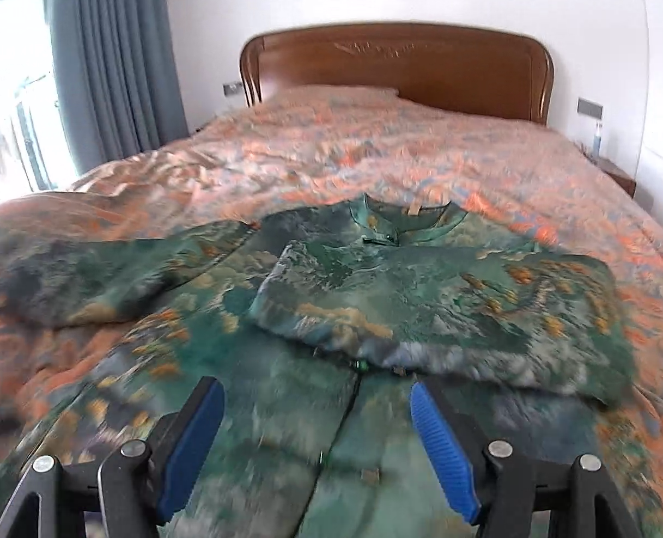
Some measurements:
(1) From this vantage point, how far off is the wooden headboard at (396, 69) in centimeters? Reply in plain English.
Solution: Depth: 153.5 cm.
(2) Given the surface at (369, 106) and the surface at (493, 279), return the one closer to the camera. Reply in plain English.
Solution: The nearer one is the surface at (493, 279).
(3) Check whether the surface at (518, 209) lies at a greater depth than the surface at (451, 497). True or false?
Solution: True
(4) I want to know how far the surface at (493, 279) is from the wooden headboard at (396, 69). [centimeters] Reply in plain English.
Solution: 166.9 cm or so.
